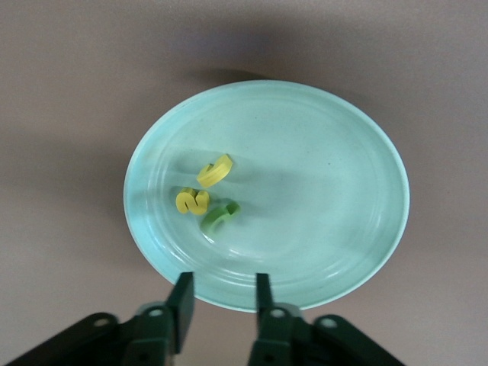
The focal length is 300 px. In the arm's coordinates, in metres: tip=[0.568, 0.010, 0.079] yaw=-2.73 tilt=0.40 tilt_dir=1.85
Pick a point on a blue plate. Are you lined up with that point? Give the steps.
Blue plate: at (317, 182)
Where the gripper would land: (236, 213)
Error right in the image ~ 0.060 m
Error up in the image ~ 0.027 m
Image right, in the arm's axes = (cos(yaw), sin(yaw)) = (cos(-2.73), sin(-2.73)) = (-0.916, -0.400)
Image up, in the arm's axes = (-sin(yaw), cos(yaw)) = (0.400, -0.916)
Move = error right * image right + error up * image up = 0.060 * (-0.916, -0.400) + 0.027 * (0.400, -0.916) = (-0.044, -0.049) m
Target = tip + move = (0.568, 0.010) + (-0.044, -0.049) = (0.524, -0.039) m
Distance to move = sqrt((-0.044)**2 + (-0.049)**2) = 0.066 m
Lined up (within 0.02 m)? 0.066 >= 0.02, so no
